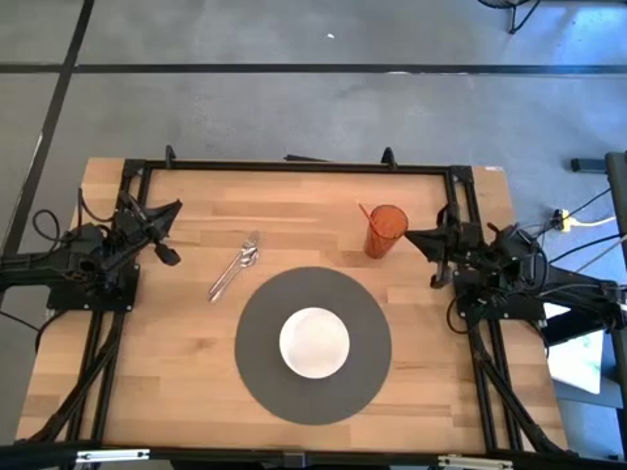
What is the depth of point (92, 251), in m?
0.777
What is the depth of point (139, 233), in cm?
80.6
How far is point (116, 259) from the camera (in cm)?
84.2
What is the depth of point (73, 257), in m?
0.846
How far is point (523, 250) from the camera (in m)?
0.764
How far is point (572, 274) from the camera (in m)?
0.845
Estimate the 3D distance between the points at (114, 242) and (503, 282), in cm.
83.2
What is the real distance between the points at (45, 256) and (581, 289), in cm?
109.5
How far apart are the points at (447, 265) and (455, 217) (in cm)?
11.3
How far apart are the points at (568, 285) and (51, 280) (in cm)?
109.0
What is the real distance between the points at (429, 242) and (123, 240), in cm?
62.0
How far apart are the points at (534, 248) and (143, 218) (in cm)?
77.2
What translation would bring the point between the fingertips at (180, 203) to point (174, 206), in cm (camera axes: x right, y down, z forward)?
-1.3, 0.9, -0.4
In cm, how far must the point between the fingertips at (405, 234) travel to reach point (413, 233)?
1.6
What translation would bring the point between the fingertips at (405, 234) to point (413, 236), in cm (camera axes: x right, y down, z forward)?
1.3, 0.5, -1.0
